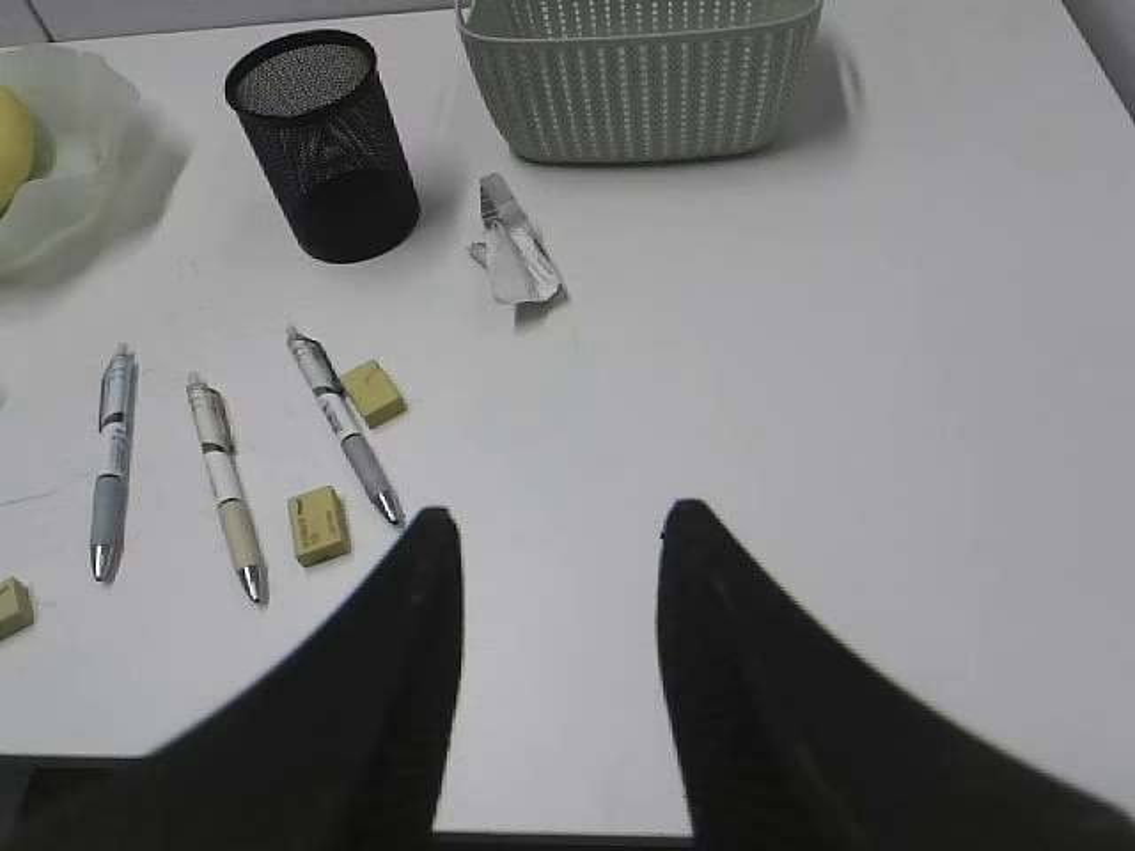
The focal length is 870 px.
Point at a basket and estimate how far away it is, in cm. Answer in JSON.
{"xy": [589, 80], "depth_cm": 47.4}
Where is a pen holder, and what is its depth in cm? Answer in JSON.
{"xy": [305, 96], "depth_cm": 47.2}
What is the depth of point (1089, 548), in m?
0.339
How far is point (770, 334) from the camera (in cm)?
42.5
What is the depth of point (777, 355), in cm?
41.6
